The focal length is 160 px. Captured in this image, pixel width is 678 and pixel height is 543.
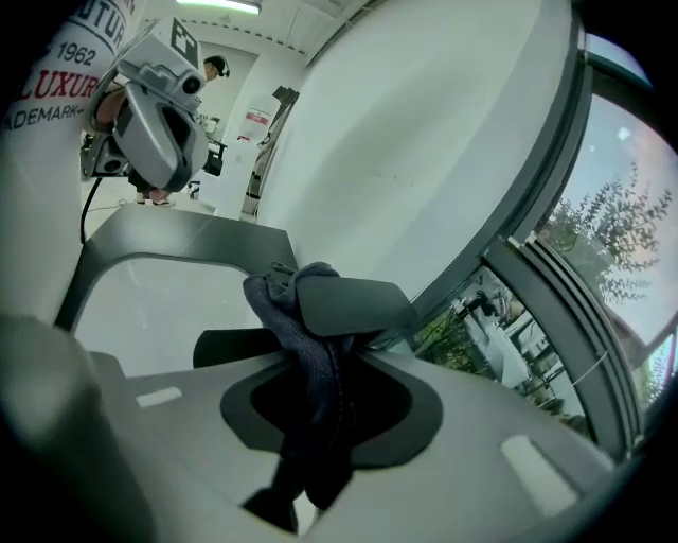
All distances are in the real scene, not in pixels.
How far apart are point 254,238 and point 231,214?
4.681 feet

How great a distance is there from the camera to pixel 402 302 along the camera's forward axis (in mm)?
128

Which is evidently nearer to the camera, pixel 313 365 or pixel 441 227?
pixel 313 365

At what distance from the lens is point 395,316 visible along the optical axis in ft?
0.38

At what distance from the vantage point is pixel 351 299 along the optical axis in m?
0.11

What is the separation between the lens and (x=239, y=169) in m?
1.20

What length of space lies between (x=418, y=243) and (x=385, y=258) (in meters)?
0.06

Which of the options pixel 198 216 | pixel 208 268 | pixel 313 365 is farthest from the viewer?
pixel 198 216

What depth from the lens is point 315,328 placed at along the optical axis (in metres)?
0.09

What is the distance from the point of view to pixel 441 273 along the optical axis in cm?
33.5

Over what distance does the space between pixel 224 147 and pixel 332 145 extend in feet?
7.36

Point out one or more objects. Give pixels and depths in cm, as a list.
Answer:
- dark cloth [309,346]: 8.5 cm
- black faucet [354,303]: 11.0 cm

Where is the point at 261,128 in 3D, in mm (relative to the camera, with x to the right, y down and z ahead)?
(-651, -1223, 1077)

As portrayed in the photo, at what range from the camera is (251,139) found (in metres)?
1.11

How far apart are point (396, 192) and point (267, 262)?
30.2 centimetres

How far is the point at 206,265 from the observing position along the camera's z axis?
265 millimetres

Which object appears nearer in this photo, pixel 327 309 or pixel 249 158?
pixel 327 309

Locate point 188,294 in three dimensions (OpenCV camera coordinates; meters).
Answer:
(-0.250, 0.046, 0.214)
